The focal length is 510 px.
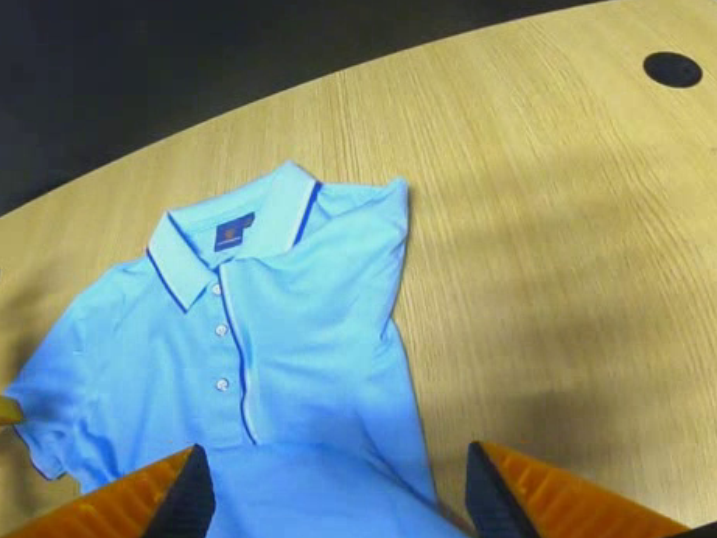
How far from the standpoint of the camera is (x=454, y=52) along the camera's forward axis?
1.500 feet

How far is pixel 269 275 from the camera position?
361 millimetres

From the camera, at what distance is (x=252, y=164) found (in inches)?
18.50

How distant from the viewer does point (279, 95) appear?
20.58 inches

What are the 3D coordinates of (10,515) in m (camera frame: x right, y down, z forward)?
(-0.323, 0.275, 0.334)

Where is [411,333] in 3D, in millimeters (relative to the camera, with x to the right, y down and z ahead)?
(34, 46, 312)

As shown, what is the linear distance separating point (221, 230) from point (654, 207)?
348 millimetres

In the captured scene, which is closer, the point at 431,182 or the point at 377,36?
the point at 431,182

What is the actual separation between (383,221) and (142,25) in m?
0.320

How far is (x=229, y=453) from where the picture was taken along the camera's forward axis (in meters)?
0.298

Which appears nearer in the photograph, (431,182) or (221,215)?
(431,182)

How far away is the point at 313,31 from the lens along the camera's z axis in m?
0.445

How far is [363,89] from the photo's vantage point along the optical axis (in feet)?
1.561

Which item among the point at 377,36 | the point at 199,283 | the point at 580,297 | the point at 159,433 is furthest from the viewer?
the point at 377,36

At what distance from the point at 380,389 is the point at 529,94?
30.4cm

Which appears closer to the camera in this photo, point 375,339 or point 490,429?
point 490,429

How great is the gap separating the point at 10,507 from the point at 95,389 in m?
0.181

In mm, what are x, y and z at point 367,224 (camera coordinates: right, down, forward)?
(7, -34, 340)

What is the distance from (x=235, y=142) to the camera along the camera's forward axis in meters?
0.504

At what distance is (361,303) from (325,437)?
0.099 m

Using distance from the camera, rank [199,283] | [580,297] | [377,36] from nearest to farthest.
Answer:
[580,297]
[199,283]
[377,36]

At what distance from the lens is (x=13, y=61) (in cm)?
37.7

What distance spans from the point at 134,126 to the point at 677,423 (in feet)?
2.012
